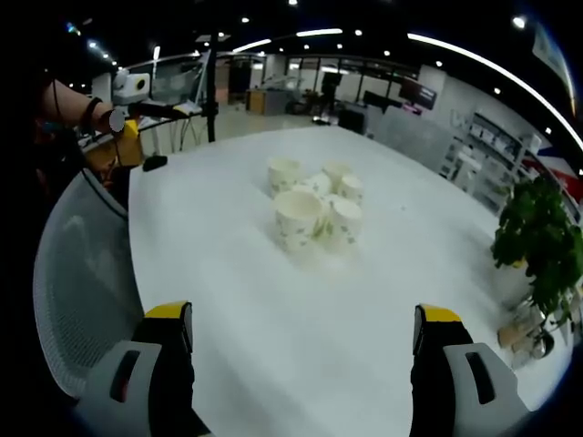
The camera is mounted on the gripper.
The real-world length of the white paper cup @ (298, 208) comes to approximately 9.1cm.
The width of the white paper cup @ (298, 208) is 6.5cm.
